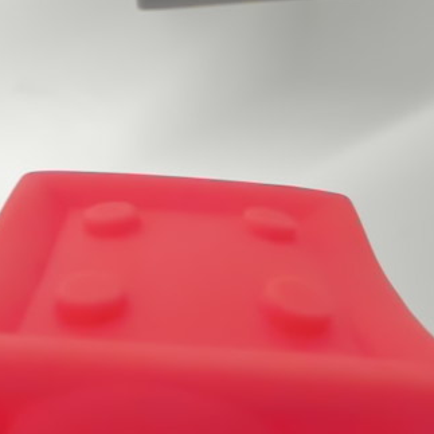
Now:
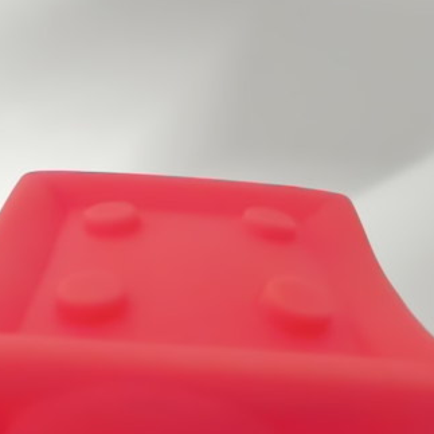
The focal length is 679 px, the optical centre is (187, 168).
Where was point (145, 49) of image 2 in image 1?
[134, 153]
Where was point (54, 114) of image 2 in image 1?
hidden
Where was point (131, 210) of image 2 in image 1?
moved
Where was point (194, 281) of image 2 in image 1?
moved
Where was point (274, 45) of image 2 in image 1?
[240, 154]
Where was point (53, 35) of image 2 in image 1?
[59, 140]
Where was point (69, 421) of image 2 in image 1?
moved
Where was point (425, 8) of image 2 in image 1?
[361, 131]
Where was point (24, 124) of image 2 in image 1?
hidden
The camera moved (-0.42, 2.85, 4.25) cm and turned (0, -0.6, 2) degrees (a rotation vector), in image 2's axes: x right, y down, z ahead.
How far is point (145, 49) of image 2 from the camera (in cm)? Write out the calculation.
Match in image 1: (134, 153)
Lens distortion: small
Corrected for the turn = (134, 153) rotated by (0, 0.6, -2) degrees = (141, 155)
Parallax in y = 155 − 49 = 106 px
Pixels from centre = 155 − 168 = -13 px
Depth = (focal length × move down − pixels from centre × move ahead) / parallax = (679 × 2.85 − (-13) × 4.25) / 106 = (1935.15 − (-55.25)) / 106 = 1990.4 / 106 = 18.8 cm
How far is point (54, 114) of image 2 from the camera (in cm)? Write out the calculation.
Match in image 1: hidden, so can't triangulate
Depth ≈ 19.5 cm
